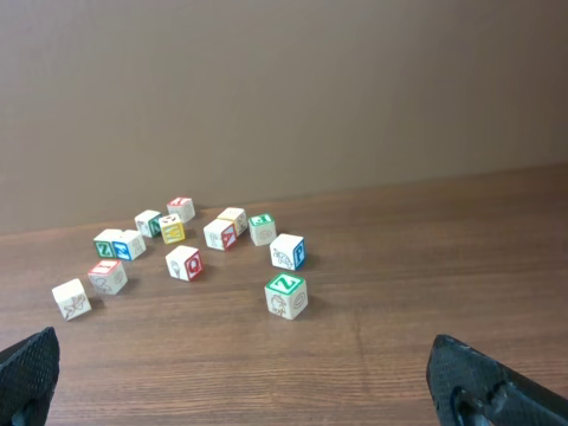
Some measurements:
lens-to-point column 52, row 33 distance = 51 cm
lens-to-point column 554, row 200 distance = 53 cm
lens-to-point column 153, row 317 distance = 40 cm
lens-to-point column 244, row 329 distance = 37 cm
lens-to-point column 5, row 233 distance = 65 cm
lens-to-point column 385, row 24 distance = 53 cm
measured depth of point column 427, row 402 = 29 cm
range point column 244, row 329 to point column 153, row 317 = 10 cm
